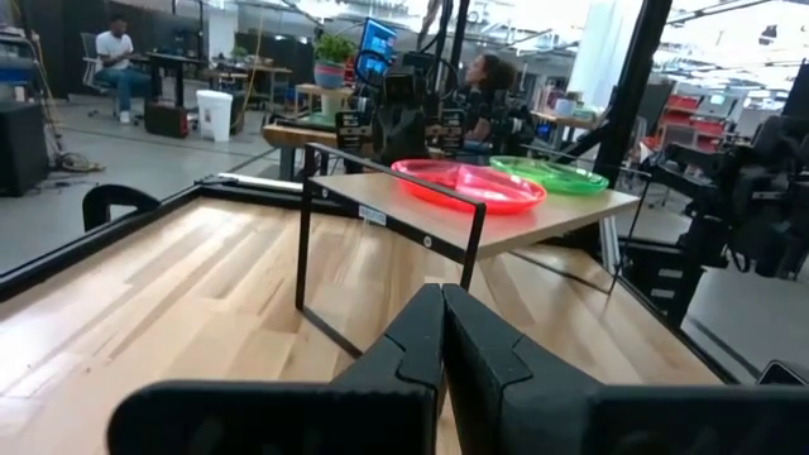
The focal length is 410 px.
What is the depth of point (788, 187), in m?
0.662
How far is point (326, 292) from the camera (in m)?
0.498
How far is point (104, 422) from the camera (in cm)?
28.3
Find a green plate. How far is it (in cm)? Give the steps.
Pixel: (563, 178)
Edges: (491, 164), (603, 188)
Size in pixels = √((603 - 491)² + (188 - 164)²) = 115 px
Actual size ≈ 14.8 cm
Distance = focal length × actual size / size in pixels = 410 × 14.8 / 115 = 52.8 cm
